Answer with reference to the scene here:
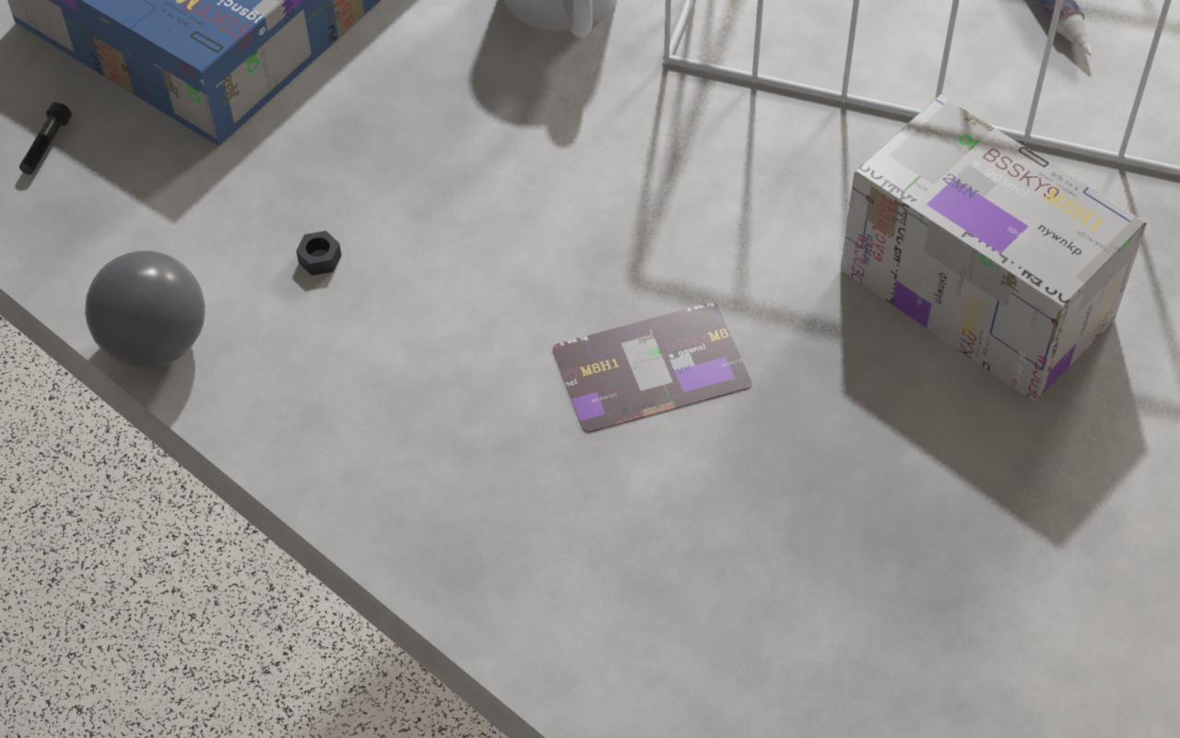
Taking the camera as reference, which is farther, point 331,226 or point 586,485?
point 331,226

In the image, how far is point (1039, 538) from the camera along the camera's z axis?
0.953 meters

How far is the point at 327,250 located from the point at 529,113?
0.449 ft

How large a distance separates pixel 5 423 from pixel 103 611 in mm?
251

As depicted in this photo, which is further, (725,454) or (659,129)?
(659,129)

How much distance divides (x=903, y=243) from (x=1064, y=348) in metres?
0.090

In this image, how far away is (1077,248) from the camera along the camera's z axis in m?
0.952

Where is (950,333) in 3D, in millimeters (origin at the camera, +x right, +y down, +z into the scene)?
(176, -17, 1008)

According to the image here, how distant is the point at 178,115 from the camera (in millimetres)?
1099

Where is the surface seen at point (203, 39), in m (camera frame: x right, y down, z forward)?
(-0.198, -0.169, 1.061)

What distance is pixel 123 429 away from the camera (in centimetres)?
210.0

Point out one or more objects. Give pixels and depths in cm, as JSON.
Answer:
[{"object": "card", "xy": [651, 366], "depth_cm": 100.9}, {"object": "box", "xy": [988, 245], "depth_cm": 95.3}]

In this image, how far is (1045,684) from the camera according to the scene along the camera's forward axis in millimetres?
911

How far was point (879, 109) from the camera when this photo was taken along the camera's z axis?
1101mm

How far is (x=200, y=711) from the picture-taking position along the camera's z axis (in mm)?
1920

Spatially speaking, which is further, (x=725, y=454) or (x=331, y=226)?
(x=331, y=226)

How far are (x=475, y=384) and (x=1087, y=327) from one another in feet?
0.968

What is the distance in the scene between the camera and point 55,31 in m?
1.122
